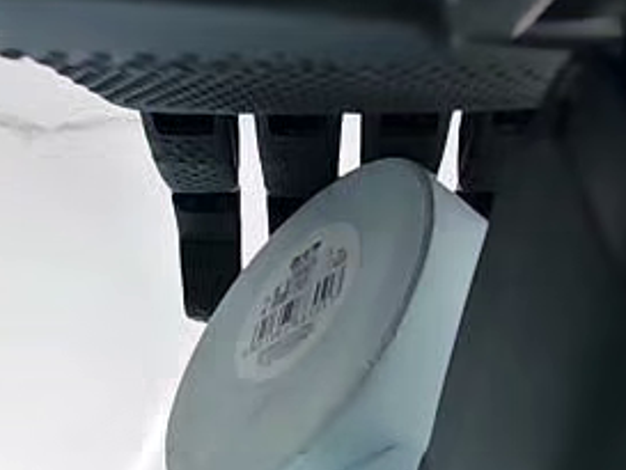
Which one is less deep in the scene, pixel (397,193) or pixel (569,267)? pixel (569,267)
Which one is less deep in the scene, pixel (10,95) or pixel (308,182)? pixel (308,182)
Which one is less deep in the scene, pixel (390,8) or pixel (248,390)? pixel (390,8)
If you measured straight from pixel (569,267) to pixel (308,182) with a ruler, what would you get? 110 mm
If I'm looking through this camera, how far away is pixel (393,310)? 88 mm
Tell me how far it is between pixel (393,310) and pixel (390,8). 40 mm
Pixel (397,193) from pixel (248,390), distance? 38 mm
